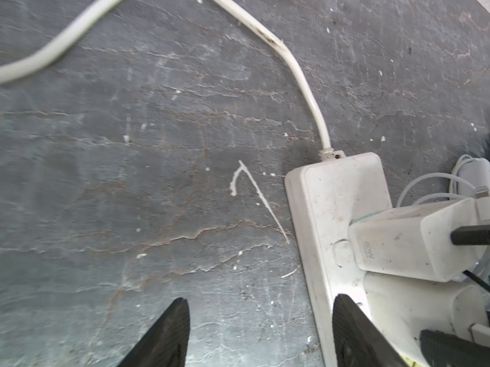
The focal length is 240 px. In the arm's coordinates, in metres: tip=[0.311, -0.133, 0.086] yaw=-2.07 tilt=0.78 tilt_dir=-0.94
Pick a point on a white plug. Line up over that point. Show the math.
White plug: pixel (414, 307)
Going straight down, the gripper lands at: (217, 282)
Offset right in the picture: about 0.100 m
Offset up in the picture: about -0.010 m
Picture right, in the arm's axes = (cos(yaw), sin(yaw)) = (cos(-2.07), sin(-2.07)) = (-0.479, -0.878)
Picture up, in the arm's axes = (-sin(yaw), cos(yaw)) = (0.878, -0.479)
Move = offset right * picture right + offset up * picture up = 0.100 * (-0.479, -0.878) + (-0.010) * (0.878, -0.479) = (-0.057, -0.083) m
Goal = tip + move = (0.311, -0.133) + (-0.057, -0.083) = (0.254, -0.216) m
Length of the move = sqrt((-0.057)^2 + (-0.083)^2) = 0.101 m
Lined up already (within 0.02 m)? 0.101 >= 0.02, so no
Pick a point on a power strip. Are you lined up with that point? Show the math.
Power strip: pixel (335, 188)
Going straight down, the gripper lands at: (217, 282)
Offset right in the picture: about 0.079 m
Offset up in the picture: about 0.059 m
Picture right, in the arm's axes = (cos(yaw), sin(yaw)) = (cos(-2.07), sin(-2.07)) = (-0.479, -0.878)
Picture up, in the arm's axes = (-sin(yaw), cos(yaw)) = (0.878, -0.479)
Move = offset right * picture right + offset up * picture up = 0.079 * (-0.479, -0.878) + 0.059 * (0.878, -0.479) = (0.014, -0.098) m
Goal = tip + move = (0.311, -0.133) + (0.014, -0.098) = (0.325, -0.231) m
Length of the move = sqrt(0.014^2 + (-0.098)^2) = 0.099 m
Lined up (within 0.02 m)? 0.099 >= 0.02, so no
